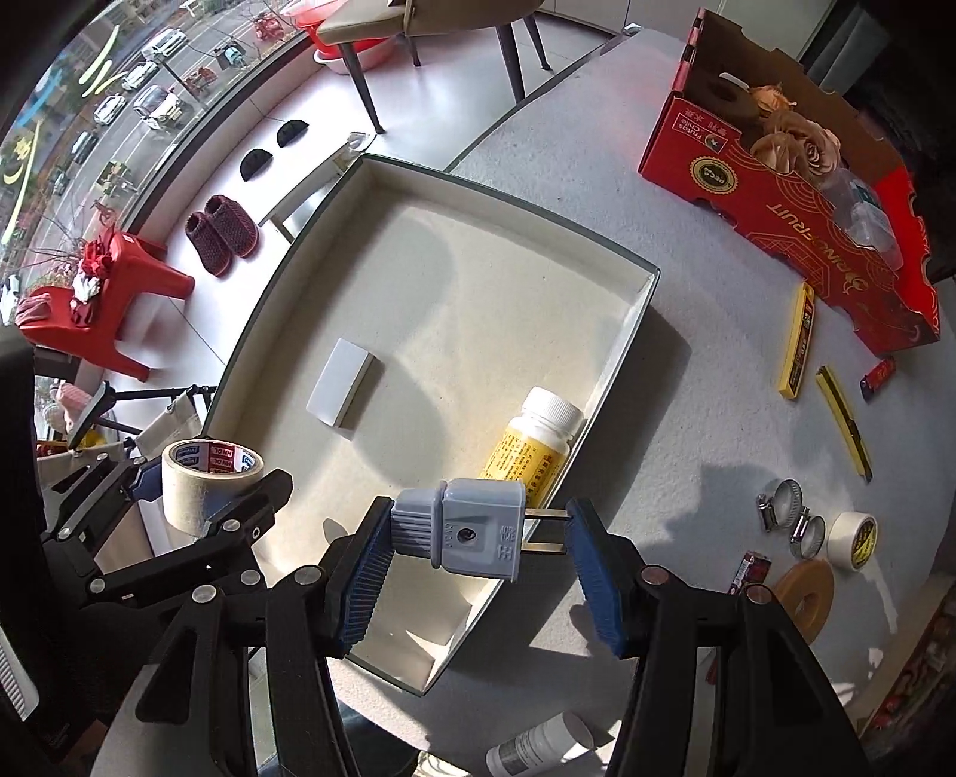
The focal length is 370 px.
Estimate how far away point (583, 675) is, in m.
0.19
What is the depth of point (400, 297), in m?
0.21
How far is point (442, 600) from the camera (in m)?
0.20
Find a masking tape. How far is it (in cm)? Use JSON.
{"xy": [187, 486], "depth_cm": 10.9}
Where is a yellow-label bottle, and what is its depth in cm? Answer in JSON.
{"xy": [532, 449], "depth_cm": 17.2}
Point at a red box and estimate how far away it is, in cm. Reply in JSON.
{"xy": [695, 155], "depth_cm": 16.6}
